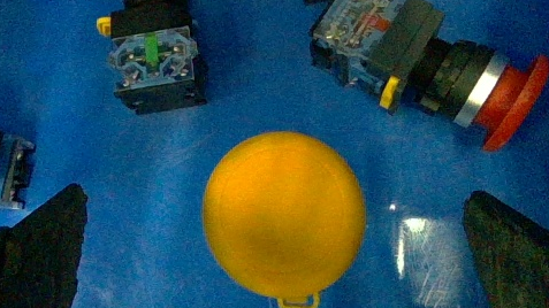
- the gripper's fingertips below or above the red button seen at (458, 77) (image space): below
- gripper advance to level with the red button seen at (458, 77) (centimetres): 5.9
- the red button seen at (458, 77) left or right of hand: right
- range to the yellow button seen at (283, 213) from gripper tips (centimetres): 0.5
